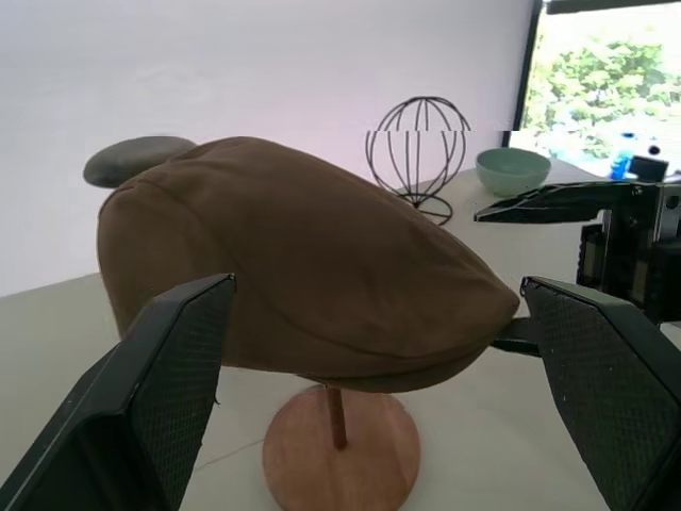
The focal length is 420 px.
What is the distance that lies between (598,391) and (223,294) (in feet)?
0.26

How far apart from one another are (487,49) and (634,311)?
2.912ft

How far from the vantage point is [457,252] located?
0.20m

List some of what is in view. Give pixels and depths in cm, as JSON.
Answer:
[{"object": "hat stand", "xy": [341, 452], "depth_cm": 36.8}]

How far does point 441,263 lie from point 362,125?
0.66 metres

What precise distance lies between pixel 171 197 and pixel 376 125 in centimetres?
67.6

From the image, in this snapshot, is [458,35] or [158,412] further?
[458,35]

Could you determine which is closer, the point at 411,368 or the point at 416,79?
the point at 411,368

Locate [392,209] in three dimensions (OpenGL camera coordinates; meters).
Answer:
(0.024, 0.024, -0.202)

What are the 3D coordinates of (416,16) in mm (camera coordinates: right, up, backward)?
(131, 422, -726)

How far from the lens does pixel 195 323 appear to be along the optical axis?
0.264ft

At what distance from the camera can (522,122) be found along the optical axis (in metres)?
0.95

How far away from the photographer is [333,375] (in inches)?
6.88

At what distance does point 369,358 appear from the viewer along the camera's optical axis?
171 mm

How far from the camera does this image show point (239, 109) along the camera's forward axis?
69.9 cm

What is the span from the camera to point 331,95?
2.413 ft

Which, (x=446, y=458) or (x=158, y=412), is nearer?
(x=158, y=412)

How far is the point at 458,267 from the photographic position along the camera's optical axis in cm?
19.5
